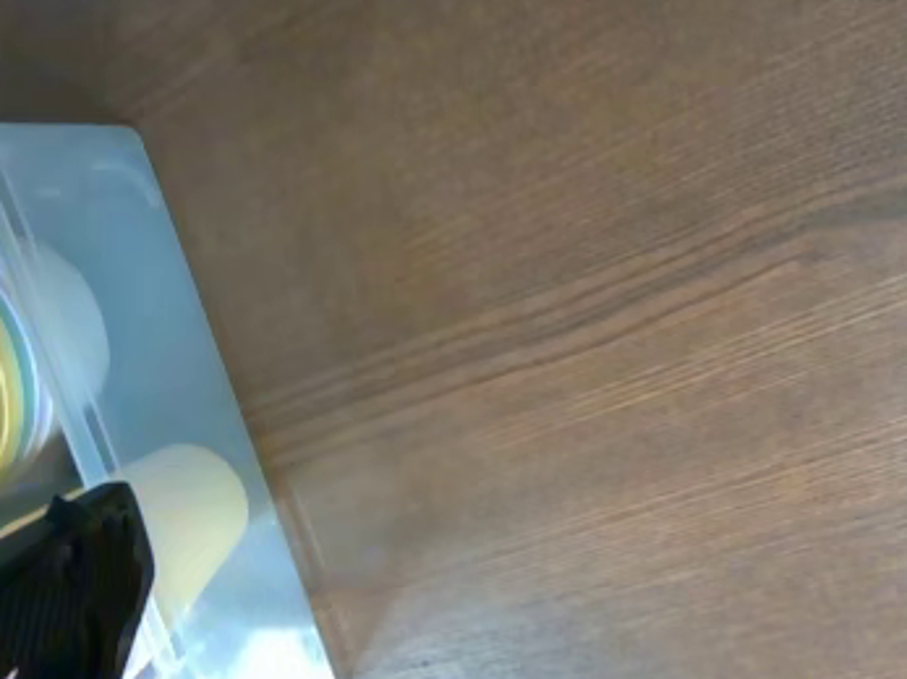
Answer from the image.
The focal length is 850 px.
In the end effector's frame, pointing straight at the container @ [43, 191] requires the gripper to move down.
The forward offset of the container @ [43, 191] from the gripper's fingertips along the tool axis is 21.9cm.
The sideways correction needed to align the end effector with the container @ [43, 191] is 19.4cm to the left.
